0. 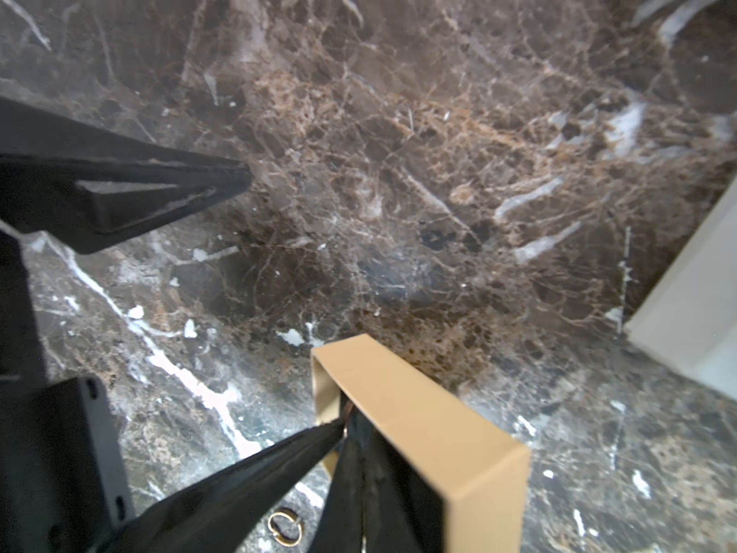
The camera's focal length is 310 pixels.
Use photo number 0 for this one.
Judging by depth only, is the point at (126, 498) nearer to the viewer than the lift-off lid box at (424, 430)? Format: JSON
{"estimate": false}
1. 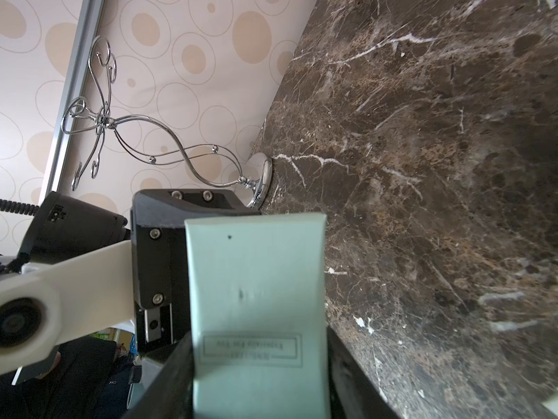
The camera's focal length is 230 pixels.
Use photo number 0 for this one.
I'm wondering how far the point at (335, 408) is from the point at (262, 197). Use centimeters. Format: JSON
{"estimate_cm": 9.3}
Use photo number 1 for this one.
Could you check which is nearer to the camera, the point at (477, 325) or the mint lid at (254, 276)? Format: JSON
{"estimate": "mint lid at (254, 276)"}
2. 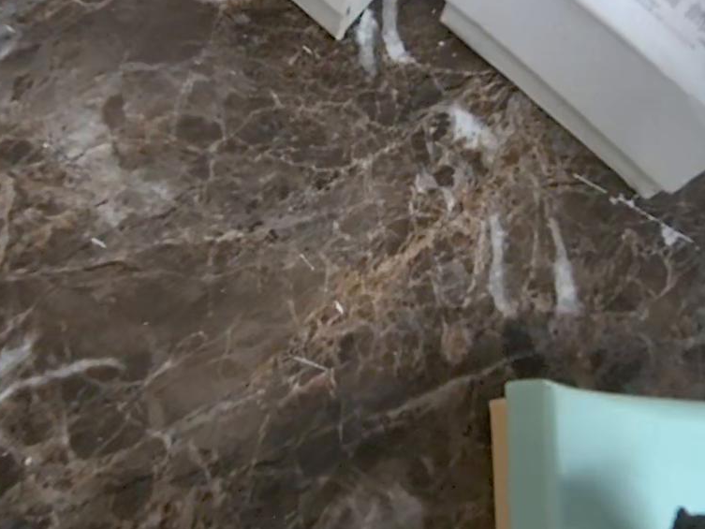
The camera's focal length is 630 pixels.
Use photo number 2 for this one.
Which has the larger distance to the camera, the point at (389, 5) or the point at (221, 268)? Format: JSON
{"estimate": "point at (389, 5)"}
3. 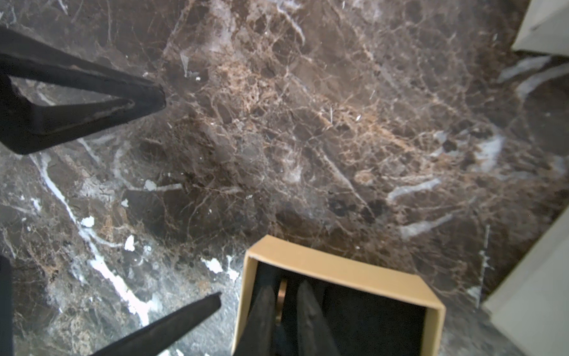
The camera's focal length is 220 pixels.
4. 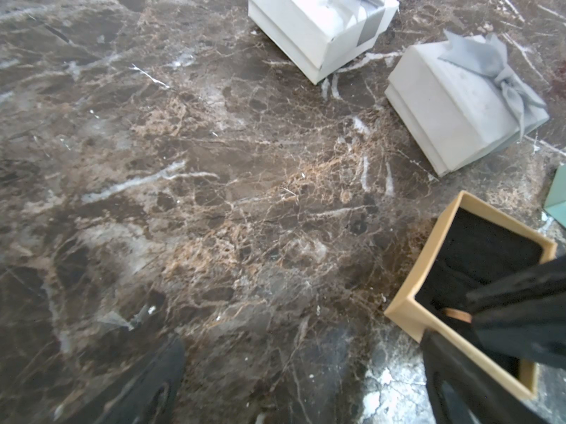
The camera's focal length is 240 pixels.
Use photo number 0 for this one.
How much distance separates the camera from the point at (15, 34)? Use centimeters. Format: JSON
{"estimate_cm": 17.3}
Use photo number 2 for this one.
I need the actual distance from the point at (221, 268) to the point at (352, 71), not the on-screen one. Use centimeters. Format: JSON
{"estimate_cm": 6.0}
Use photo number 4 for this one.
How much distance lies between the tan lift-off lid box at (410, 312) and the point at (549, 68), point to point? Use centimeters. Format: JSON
{"estimate_cm": 32.1}
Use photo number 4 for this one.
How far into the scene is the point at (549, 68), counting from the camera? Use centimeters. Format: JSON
{"estimate_cm": 22.8}
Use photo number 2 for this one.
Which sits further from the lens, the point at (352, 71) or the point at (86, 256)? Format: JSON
{"estimate": "point at (352, 71)"}
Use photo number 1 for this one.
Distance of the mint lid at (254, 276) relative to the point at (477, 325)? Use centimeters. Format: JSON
{"estimate_cm": 18.5}
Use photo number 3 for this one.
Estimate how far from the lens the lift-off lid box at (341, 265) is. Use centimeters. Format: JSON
{"estimate_cm": 9.8}
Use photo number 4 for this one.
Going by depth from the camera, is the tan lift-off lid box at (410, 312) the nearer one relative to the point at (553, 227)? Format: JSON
{"estimate": true}
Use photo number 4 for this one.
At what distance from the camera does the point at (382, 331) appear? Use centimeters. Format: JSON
{"estimate_cm": 11.7}
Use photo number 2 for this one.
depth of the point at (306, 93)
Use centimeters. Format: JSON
{"estimate_cm": 15.9}
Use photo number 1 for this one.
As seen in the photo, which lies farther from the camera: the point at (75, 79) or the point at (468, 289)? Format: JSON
{"estimate": "point at (75, 79)"}
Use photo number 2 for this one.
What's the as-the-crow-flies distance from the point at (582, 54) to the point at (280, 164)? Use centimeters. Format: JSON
{"estimate_cm": 7.6}
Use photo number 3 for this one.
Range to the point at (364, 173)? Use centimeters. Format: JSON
{"estimate_cm": 10.7}
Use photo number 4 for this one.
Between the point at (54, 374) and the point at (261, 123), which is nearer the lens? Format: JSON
{"estimate": "point at (54, 374)"}
